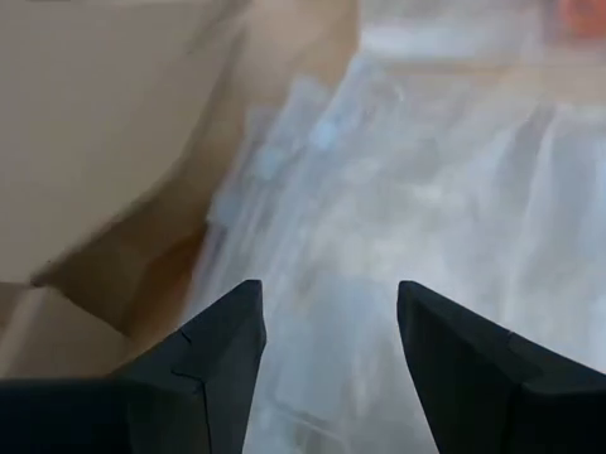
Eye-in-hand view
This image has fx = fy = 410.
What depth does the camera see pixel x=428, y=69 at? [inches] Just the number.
8

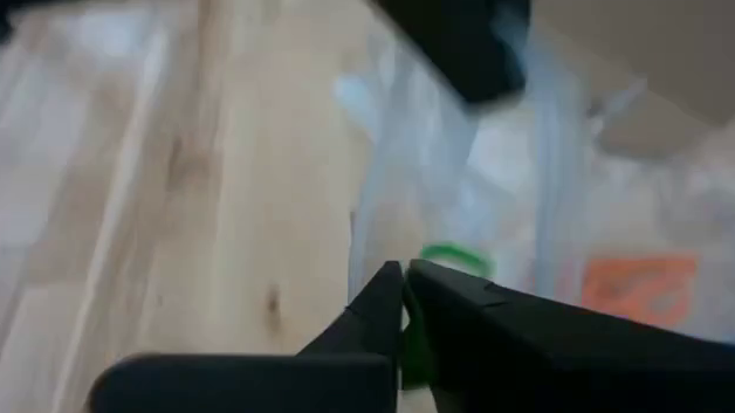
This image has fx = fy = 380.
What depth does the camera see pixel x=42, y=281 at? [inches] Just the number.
10

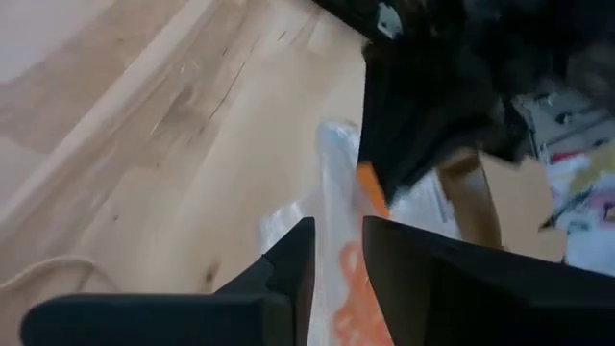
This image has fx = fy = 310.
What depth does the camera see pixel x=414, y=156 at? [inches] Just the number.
6

